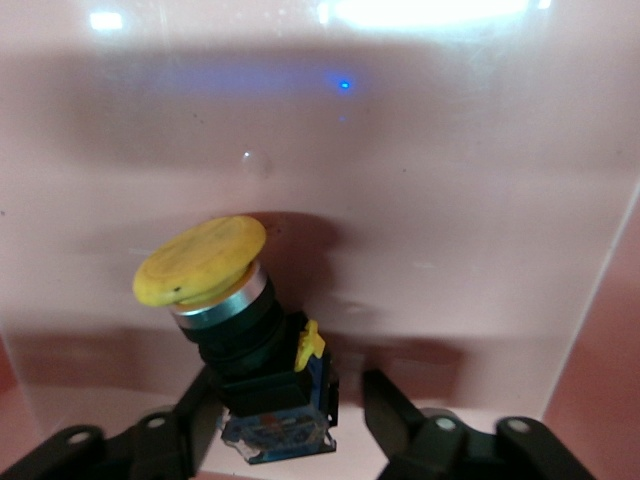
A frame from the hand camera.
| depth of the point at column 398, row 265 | 122 mm. |
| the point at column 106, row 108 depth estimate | 112 mm. |
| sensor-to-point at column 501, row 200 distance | 109 mm. |
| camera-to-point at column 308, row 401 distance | 111 mm. |
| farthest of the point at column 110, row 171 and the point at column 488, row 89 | The point at column 110, row 171. |
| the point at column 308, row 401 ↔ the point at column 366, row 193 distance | 62 mm. |
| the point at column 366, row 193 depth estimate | 113 mm. |
